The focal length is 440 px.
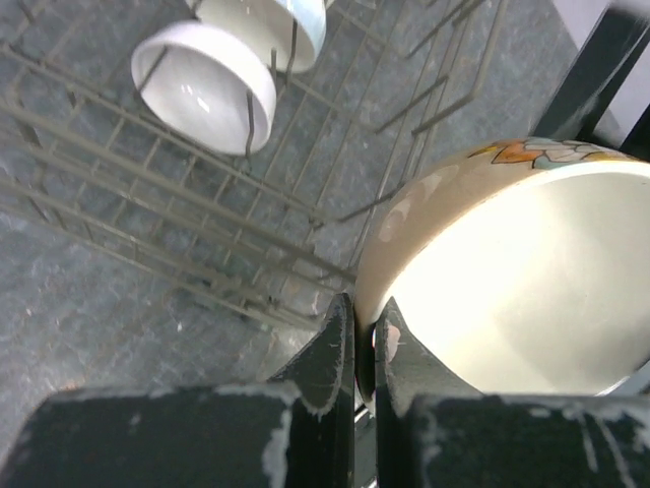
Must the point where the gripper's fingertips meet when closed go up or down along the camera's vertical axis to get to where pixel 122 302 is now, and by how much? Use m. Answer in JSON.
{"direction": "down", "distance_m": 0.029}

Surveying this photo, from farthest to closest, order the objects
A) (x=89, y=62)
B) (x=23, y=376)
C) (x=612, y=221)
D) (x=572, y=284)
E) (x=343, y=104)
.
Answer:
(x=343, y=104), (x=89, y=62), (x=23, y=376), (x=572, y=284), (x=612, y=221)

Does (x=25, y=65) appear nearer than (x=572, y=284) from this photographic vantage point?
No

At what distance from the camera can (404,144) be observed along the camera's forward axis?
514 mm

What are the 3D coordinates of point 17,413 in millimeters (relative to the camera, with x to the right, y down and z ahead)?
(-222, 123, 342)

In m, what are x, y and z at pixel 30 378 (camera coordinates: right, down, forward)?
(-0.217, 0.100, 0.348)

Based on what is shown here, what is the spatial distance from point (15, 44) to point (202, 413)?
1.518ft

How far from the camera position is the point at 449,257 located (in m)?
0.157

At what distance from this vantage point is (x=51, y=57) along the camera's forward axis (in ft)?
1.288

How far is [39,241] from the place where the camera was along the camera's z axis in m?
0.367

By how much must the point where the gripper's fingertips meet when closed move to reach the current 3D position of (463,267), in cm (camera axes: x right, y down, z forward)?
(3.7, -1.0, 1.0)

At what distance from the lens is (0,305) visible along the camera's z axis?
0.350 m

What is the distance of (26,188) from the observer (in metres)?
0.371

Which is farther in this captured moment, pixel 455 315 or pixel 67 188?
pixel 67 188

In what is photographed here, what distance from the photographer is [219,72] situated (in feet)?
1.222

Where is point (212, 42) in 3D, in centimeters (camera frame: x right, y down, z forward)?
(-7.7, -14.0, 31.3)

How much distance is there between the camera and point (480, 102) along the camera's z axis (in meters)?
0.574

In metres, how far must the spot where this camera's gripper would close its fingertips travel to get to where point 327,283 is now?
0.297

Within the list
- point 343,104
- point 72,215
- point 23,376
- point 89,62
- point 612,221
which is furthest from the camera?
point 343,104

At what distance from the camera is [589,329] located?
0.153 metres

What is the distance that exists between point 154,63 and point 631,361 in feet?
1.133

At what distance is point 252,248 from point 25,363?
191mm

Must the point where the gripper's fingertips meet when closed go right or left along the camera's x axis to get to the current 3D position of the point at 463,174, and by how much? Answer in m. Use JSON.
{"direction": "right", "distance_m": 0.022}

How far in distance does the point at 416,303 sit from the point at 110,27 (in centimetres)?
40.8

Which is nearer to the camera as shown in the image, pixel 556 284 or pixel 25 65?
pixel 556 284

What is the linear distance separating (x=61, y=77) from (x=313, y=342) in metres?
0.394

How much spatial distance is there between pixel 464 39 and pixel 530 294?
1.712 feet
